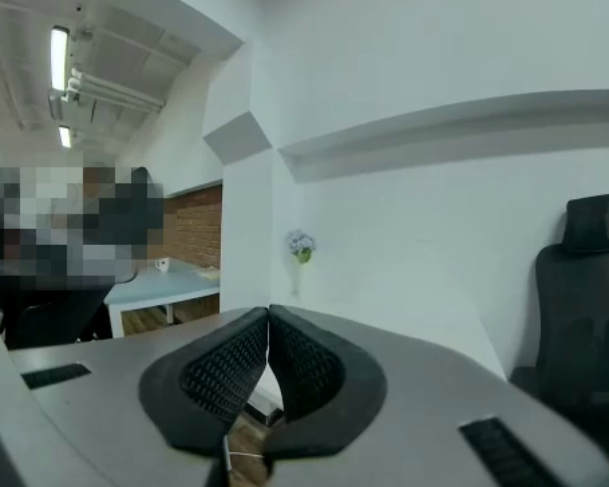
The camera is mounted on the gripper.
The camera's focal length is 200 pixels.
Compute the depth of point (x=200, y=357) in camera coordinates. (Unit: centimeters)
Approximately 6.5 cm
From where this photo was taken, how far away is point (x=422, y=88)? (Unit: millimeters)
Approximately 532 mm
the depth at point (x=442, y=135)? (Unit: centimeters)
Approximately 66.0 cm
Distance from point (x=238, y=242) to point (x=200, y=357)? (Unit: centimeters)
Approximately 99.2 cm
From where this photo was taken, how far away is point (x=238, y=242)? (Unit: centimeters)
Approximately 101.0 cm
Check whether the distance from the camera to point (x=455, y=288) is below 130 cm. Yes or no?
Yes
